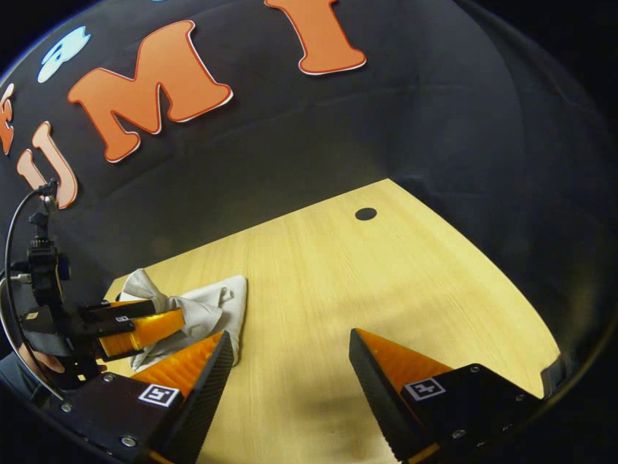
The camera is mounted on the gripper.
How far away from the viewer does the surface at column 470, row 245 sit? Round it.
34 centimeters or so.
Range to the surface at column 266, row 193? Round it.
Close to 58 centimeters.
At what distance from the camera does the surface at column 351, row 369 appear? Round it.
It's about 25 centimeters away.
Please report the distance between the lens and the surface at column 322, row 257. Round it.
46 centimeters or so.
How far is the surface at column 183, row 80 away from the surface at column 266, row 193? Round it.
My estimate is 38 centimeters.
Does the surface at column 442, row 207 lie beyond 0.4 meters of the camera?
yes
